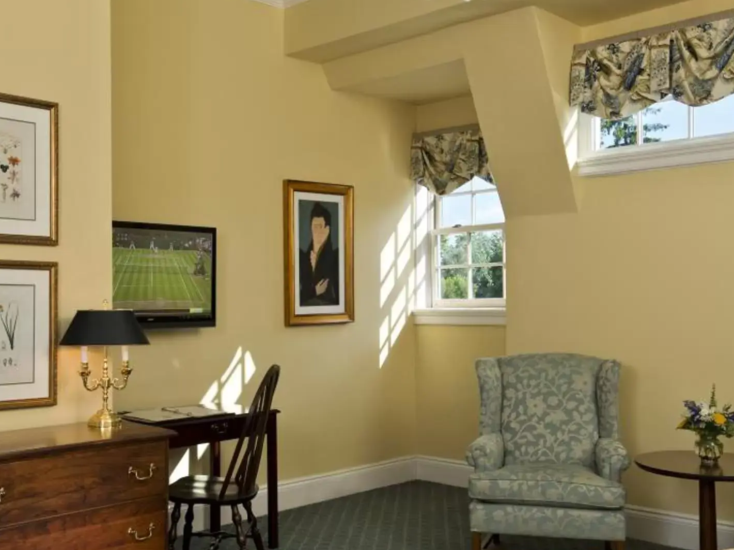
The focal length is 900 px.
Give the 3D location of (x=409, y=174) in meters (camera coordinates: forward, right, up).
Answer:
(6.60, 0.30, 0.73)

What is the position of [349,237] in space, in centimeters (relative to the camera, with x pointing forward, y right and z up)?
(611, -12, 25)

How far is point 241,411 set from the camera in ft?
17.1

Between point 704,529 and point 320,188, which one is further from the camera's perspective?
point 320,188

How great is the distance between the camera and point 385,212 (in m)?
6.41

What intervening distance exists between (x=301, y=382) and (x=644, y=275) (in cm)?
219

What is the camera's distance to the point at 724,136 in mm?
4770

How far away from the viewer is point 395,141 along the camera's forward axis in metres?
6.50

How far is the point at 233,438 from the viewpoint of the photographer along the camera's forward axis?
4.70 metres

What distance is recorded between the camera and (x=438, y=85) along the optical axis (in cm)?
594

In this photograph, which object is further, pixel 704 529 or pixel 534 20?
pixel 534 20

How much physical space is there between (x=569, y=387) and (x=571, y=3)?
2.06m

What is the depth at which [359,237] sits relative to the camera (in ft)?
20.4

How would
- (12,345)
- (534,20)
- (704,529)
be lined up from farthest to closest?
1. (534,20)
2. (704,529)
3. (12,345)

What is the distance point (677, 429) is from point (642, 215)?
1.18 meters

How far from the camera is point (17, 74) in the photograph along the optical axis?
3413 millimetres

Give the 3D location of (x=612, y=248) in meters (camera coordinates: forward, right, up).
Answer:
(5.18, 1.39, 0.15)

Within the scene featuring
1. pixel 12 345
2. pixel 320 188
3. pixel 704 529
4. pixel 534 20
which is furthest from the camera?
pixel 320 188

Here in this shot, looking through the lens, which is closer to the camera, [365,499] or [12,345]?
[12,345]

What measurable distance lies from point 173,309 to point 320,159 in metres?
1.56

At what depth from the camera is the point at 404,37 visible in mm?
5471

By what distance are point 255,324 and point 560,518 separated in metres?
2.20

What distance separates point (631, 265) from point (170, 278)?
2582mm
